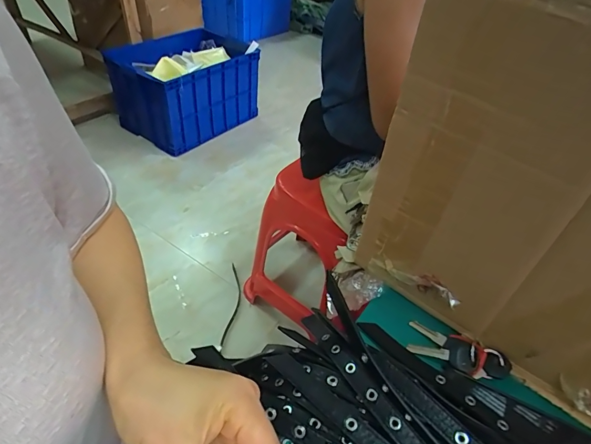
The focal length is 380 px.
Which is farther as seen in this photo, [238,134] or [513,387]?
[238,134]

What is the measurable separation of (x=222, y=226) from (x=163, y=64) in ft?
2.412

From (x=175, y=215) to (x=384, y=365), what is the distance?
4.202 feet

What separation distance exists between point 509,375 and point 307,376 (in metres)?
0.212

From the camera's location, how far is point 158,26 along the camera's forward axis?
196.8 centimetres

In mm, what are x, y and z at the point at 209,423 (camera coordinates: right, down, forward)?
(-49, 115, 217)

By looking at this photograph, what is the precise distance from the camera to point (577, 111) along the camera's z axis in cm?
24.5

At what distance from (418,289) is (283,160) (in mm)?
1412

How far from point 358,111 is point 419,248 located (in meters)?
0.331

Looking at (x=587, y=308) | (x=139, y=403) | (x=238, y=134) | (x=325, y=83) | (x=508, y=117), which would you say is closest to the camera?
(x=139, y=403)

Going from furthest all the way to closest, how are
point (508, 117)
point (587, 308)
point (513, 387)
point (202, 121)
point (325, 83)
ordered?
point (202, 121) → point (325, 83) → point (513, 387) → point (587, 308) → point (508, 117)

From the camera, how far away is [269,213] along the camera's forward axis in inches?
39.77

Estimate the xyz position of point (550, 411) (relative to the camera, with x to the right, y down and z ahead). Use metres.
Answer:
(0.251, 0.186, 0.365)

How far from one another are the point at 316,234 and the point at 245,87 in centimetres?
110.7

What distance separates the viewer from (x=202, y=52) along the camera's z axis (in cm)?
181.8

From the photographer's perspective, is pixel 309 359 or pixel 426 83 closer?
pixel 426 83

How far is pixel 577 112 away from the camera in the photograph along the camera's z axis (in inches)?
9.68

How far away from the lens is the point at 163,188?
161.1 cm

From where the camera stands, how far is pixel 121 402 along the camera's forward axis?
226 mm

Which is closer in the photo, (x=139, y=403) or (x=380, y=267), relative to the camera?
(x=139, y=403)

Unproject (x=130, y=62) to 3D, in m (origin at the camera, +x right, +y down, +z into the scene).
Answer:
(-0.700, -0.679, 1.648)

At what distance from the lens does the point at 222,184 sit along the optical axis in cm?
162.7

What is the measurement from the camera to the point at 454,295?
0.397 meters
